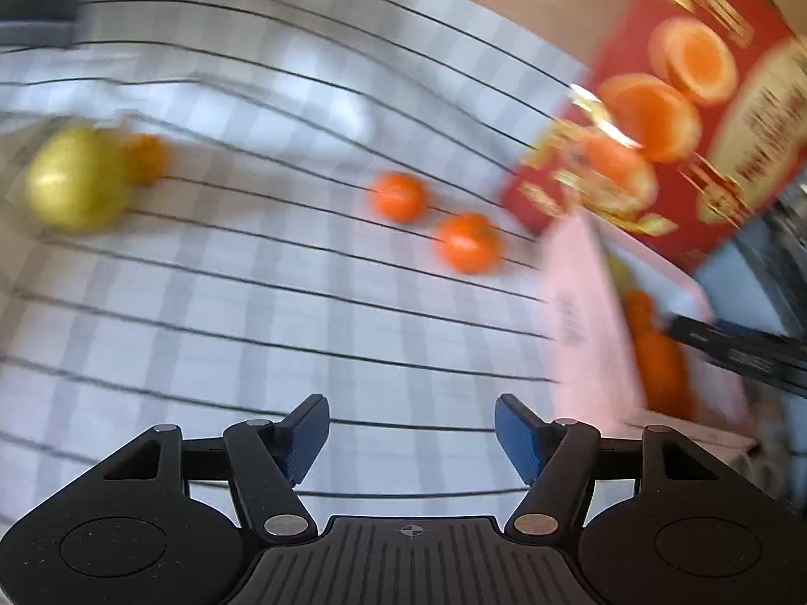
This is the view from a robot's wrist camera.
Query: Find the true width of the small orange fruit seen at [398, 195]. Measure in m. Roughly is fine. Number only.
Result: 0.04
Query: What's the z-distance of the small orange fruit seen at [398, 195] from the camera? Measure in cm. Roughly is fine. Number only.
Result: 30
